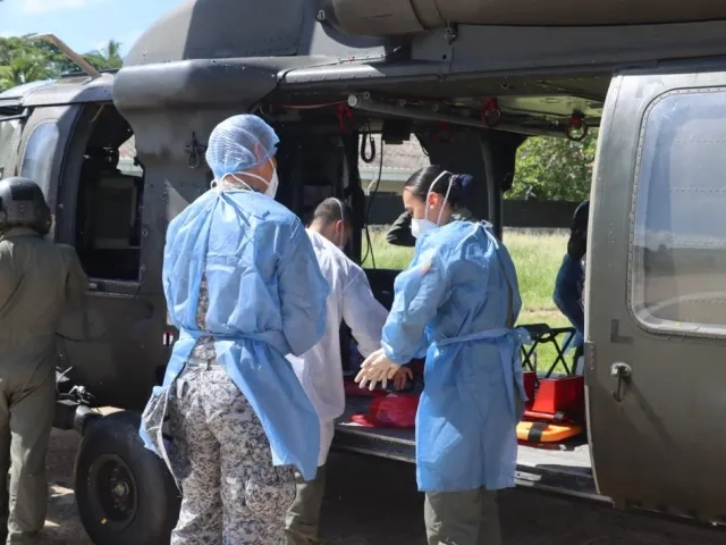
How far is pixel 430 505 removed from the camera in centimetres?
414

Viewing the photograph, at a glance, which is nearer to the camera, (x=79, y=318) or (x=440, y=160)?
(x=79, y=318)

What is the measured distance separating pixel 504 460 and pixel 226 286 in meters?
1.40

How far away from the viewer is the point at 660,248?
12.6ft

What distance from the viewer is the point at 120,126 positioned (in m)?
6.34

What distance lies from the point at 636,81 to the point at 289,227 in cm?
148

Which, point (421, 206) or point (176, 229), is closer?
point (176, 229)

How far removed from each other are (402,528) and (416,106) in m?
2.34

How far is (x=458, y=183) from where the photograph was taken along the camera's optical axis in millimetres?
4335

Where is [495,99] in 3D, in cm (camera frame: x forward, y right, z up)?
(555, 70, 91)

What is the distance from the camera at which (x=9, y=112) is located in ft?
21.2

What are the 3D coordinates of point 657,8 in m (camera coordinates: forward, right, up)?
(3.90, 1.08, 0.97)

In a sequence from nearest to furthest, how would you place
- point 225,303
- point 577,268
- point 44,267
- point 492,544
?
point 225,303
point 492,544
point 44,267
point 577,268

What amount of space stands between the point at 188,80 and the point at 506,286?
1.93m

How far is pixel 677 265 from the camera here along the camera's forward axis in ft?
12.5

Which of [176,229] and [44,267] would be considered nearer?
[176,229]

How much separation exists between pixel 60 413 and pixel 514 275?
2705mm

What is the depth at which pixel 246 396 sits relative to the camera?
3353 mm

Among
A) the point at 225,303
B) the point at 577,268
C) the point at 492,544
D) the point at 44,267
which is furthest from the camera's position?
the point at 577,268

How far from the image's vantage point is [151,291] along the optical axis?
533cm

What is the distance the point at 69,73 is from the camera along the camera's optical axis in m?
6.41

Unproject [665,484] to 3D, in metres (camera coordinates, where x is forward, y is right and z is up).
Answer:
(3.94, 1.12, -0.79)

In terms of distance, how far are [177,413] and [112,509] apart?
6.75ft
